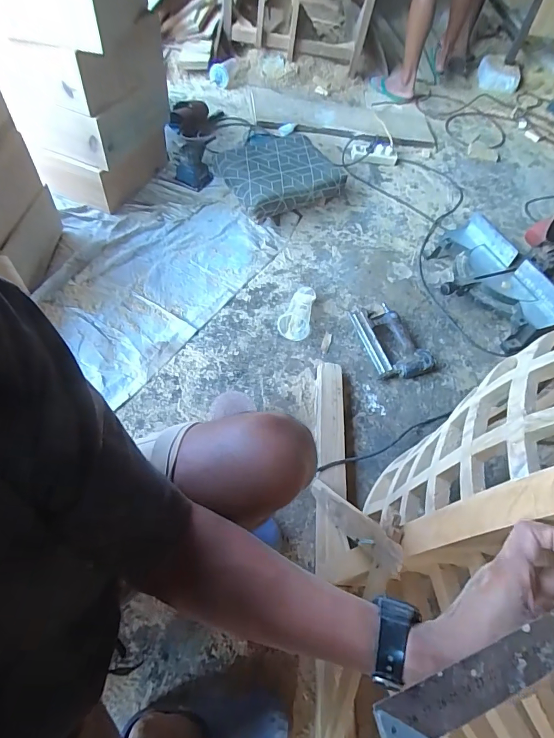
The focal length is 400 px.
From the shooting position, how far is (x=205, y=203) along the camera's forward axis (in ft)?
4.46

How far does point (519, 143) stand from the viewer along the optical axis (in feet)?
5.93

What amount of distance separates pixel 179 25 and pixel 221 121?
629 mm

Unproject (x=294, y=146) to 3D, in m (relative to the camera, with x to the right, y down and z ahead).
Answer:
(0.059, -0.759, 1.362)

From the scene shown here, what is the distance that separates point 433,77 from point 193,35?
3.787ft

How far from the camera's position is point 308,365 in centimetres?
105.6

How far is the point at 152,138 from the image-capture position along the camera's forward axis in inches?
48.76

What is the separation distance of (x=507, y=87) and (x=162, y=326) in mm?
2175

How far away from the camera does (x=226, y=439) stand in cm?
40.0

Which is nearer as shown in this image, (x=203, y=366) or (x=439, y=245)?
(x=203, y=366)

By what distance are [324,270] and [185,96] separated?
1.15m

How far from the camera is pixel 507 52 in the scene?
2015mm

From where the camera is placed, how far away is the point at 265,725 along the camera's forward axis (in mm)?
599

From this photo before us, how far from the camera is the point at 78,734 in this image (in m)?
0.35

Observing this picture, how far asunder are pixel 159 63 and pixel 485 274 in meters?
1.24

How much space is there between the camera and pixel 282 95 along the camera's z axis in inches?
73.78

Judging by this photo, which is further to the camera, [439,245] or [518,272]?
[439,245]

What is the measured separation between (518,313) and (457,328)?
6.62 inches

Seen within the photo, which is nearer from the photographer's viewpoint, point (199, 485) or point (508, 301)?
point (199, 485)

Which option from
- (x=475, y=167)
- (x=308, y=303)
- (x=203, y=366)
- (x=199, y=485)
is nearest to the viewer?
(x=199, y=485)

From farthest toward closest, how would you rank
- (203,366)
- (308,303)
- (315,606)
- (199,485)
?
(308,303)
(203,366)
(199,485)
(315,606)

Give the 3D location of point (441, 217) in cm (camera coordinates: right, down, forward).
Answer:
(61.2, -56.1, 147.9)

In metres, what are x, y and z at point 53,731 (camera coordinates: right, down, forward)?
(-0.164, 0.267, 0.293)
